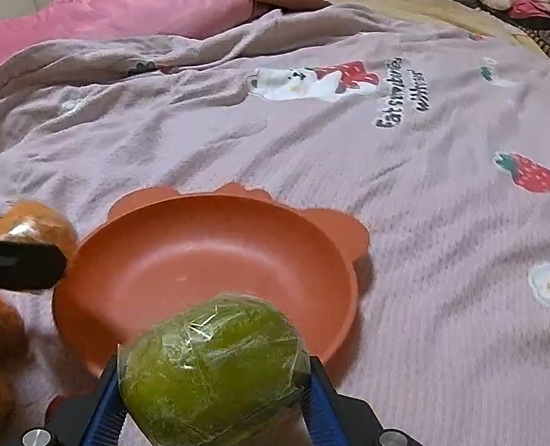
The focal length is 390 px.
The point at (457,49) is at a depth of 594 mm.
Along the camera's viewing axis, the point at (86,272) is 199 mm out.
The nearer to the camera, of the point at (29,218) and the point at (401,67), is the point at (29,218).
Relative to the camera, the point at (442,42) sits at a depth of 622 mm.
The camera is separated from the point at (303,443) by 136 mm.
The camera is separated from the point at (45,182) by 272 mm.
